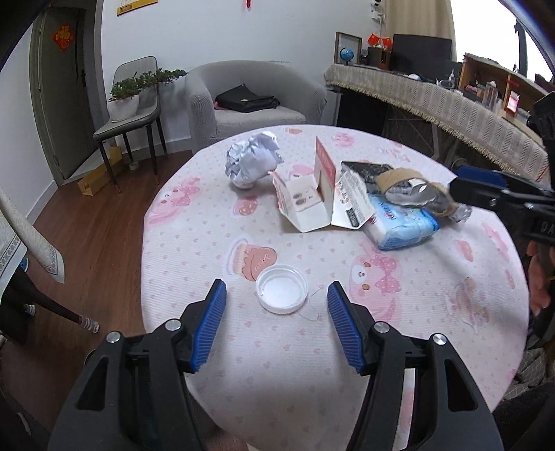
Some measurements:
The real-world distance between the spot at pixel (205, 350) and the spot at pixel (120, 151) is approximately 177.0 centimeters.
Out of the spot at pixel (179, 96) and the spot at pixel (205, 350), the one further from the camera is the spot at pixel (179, 96).
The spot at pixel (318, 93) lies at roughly 91.9 centimeters from the camera.
